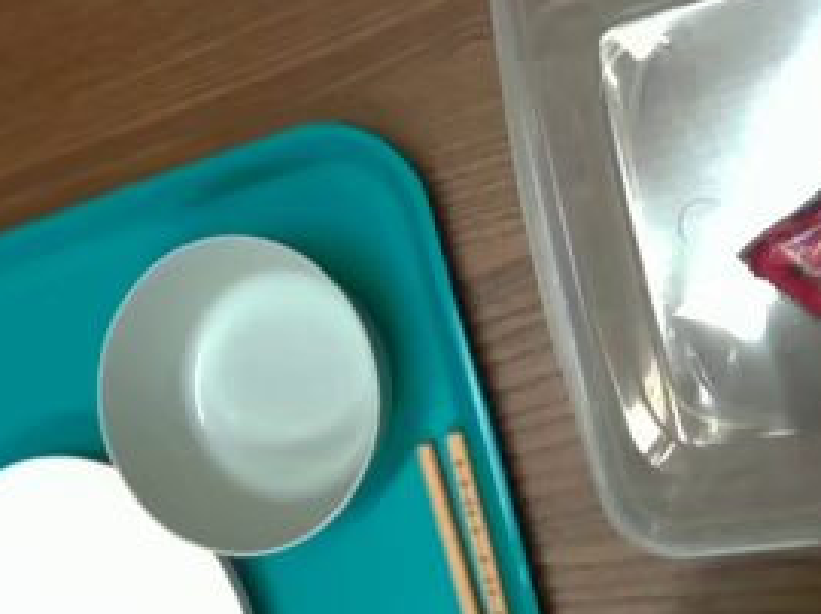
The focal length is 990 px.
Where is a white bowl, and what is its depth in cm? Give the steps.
Position in the image: (235, 372)
Edges: (241, 238), (241, 554)
Span in the image = 554 - 238 = 316 px
True span ≈ 12.3 cm
Distance = focal length × true span / span in the image = 990 × 12.3 / 316 = 38.5 cm
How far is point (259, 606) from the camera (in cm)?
42.0
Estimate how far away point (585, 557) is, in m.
0.375
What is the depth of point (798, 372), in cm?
35.0
